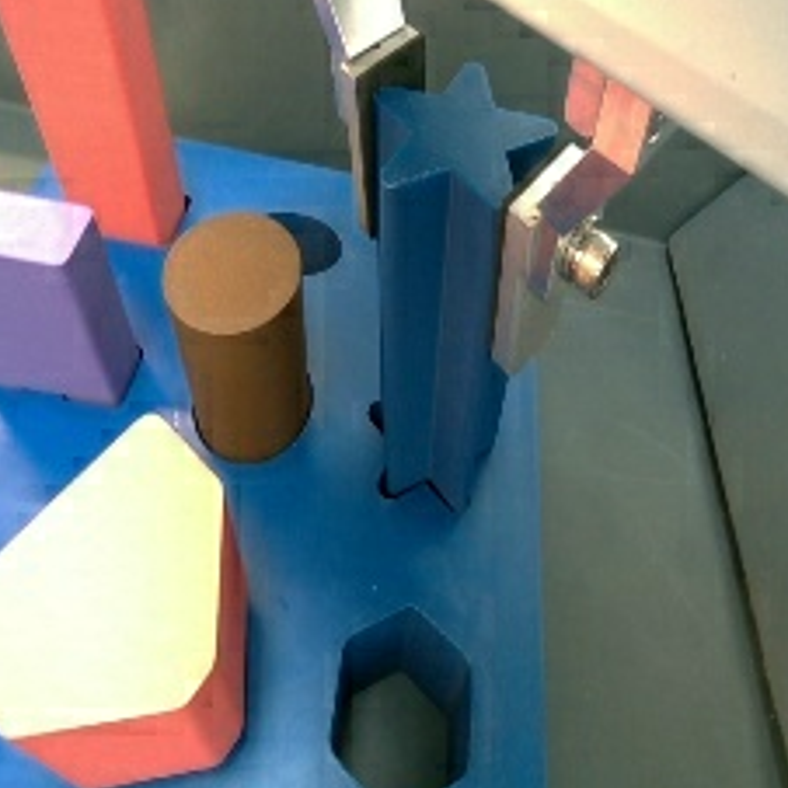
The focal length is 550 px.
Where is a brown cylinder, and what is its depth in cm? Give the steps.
Location: (231, 287)
Opposite edges: (178, 340), (300, 333)
Span in the image = √((300 − 178)² + (340 − 333)²) = 122 px
Physical span ≈ 3.5 cm
Depth = focal length × physical span ÷ span in the image = 550 × 3.5 ÷ 122 = 15.8 cm
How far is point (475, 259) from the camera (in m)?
0.122
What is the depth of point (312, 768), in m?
0.147
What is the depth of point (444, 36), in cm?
31.1
